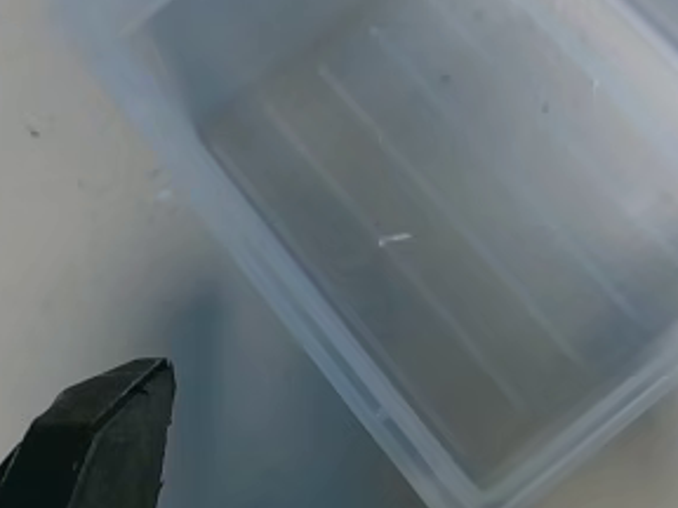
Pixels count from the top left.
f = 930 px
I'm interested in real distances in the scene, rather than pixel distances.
[INFO] the spot at x=424, y=410 to the spot at x=213, y=443 straight line: 1.6 inches
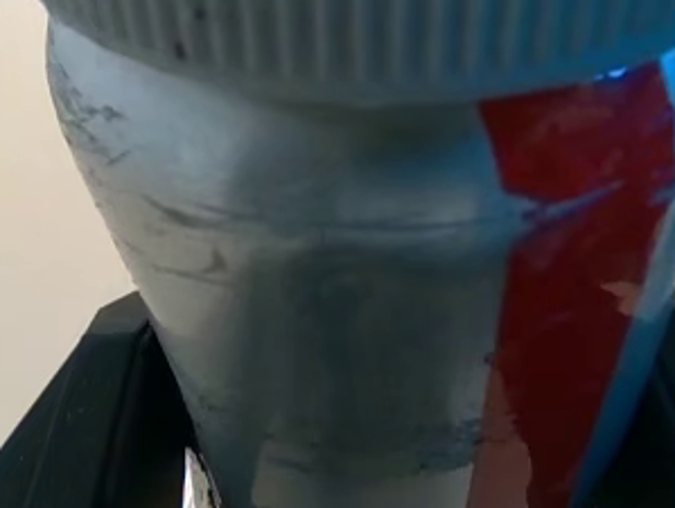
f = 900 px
[INFO] the bottle at x=335, y=240 to the spot at x=572, y=441 straight line: 1.5 inches
